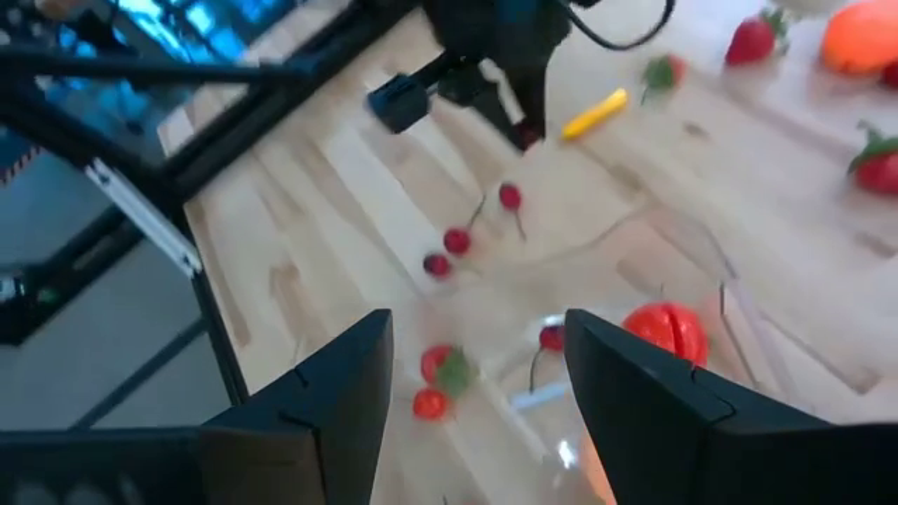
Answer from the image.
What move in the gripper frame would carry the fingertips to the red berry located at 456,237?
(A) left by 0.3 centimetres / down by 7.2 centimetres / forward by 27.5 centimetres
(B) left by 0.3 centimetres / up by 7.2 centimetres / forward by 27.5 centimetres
(A)
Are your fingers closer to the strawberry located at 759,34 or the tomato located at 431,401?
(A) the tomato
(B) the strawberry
(A)
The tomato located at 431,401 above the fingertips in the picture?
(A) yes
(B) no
(B)
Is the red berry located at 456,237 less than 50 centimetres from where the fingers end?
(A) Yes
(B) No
(A)
